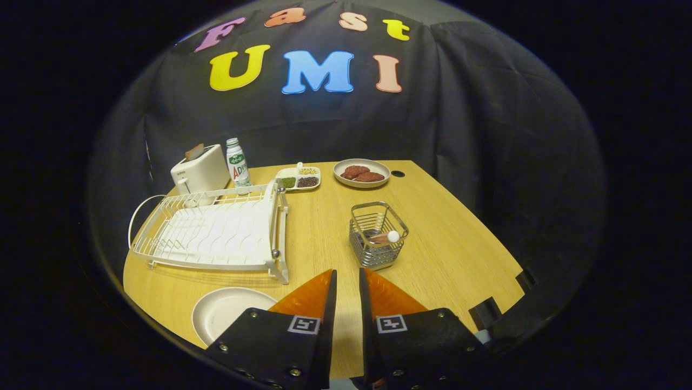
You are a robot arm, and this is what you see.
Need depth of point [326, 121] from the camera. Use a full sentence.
Point [326, 121] has a depth from the camera of 0.786 metres.
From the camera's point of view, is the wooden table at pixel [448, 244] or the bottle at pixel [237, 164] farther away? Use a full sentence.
Looking at the bottle at pixel [237, 164] and the wooden table at pixel [448, 244], the one further back is the bottle.
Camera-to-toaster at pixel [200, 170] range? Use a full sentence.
The camera's distance to the toaster at pixel [200, 170] comes out to 0.350 metres.
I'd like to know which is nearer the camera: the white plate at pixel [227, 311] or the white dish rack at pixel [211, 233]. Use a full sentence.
In the depth comparison of the white plate at pixel [227, 311] and the white dish rack at pixel [211, 233], the closer one is the white plate.
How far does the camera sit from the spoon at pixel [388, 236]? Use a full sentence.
The distance from the camera to the spoon at pixel [388, 236] is 0.173 metres.
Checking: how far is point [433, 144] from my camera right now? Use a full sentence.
From the lens, point [433, 144] is about 0.948 metres away.
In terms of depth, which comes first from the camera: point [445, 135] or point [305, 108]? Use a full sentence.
Depth-wise, of point [445, 135] and point [305, 108], the nearer is point [305, 108].
